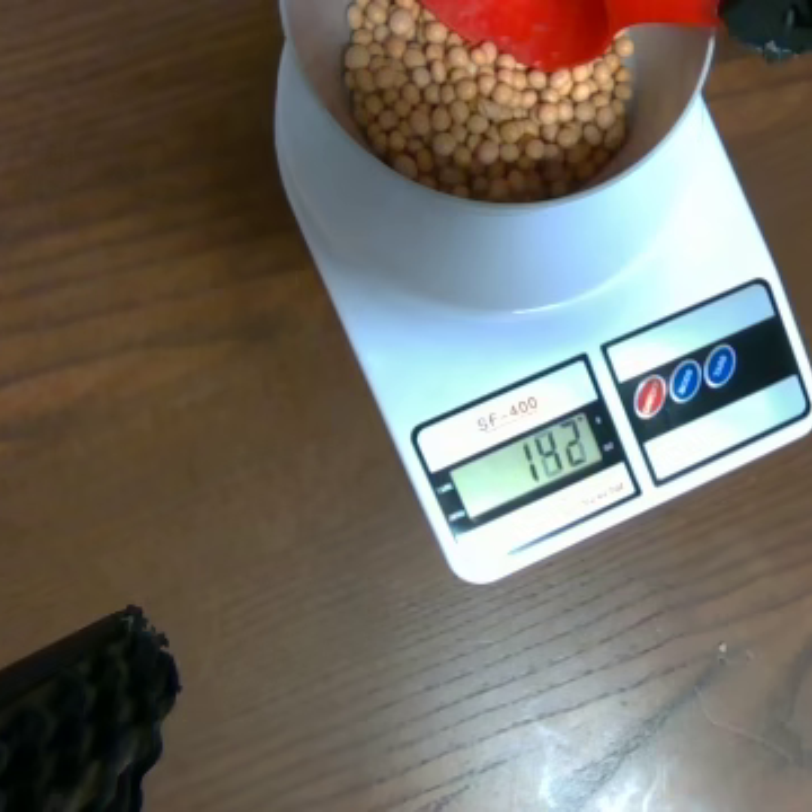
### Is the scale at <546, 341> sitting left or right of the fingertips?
Right.

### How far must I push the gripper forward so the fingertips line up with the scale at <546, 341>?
17.0 cm.

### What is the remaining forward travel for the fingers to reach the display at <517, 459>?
15.3 cm.

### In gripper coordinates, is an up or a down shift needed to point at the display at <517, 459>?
Down.

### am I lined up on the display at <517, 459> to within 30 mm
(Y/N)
N.

